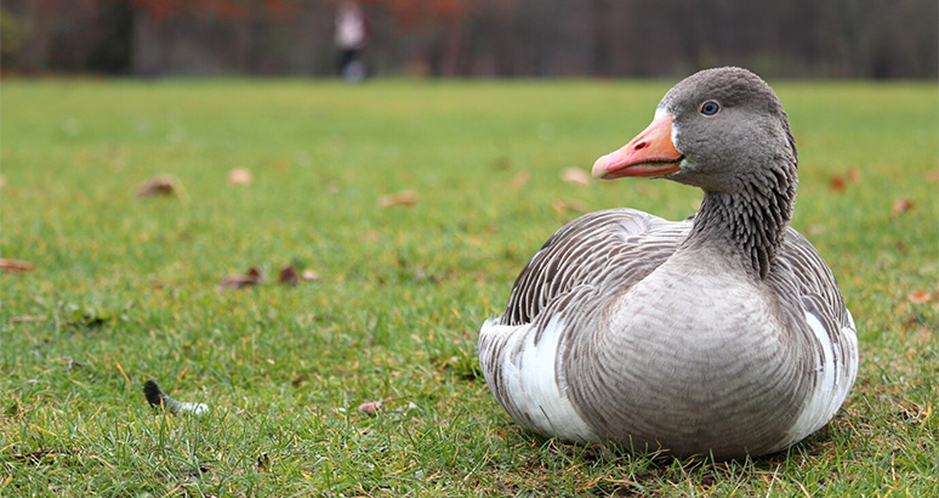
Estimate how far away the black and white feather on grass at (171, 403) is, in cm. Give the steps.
Edges: (144, 384), (208, 412)
Actual size ≈ 23.8 cm
Size in pixels = sqrt((208 - 144)^2 + (412 - 384)^2) = 70 px
Focal length ≈ 900 px
Distance from the camera = focal length * actual size / size in pixels = 900 * 23.8 / 70 = 306.0 cm
